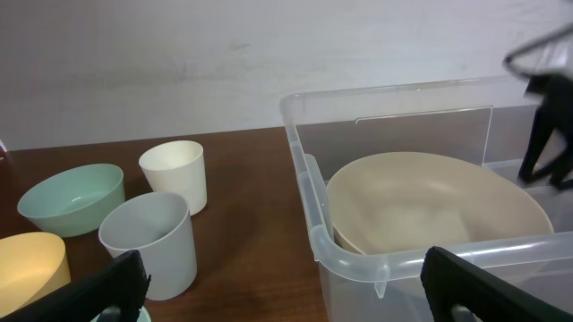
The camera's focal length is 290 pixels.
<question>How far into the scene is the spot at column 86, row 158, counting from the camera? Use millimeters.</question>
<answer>546 mm.</answer>
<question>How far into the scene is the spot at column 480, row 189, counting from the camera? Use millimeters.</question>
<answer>320 mm.</answer>
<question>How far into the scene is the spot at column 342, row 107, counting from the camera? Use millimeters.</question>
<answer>368 mm.</answer>
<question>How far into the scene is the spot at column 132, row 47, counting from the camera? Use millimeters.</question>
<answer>526 mm.</answer>
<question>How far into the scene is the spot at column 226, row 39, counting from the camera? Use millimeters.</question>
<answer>530 mm.</answer>
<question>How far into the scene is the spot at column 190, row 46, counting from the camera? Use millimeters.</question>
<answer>531 mm.</answer>
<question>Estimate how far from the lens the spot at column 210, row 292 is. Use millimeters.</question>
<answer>279 mm.</answer>
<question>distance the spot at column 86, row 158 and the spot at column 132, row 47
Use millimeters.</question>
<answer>226 mm.</answer>
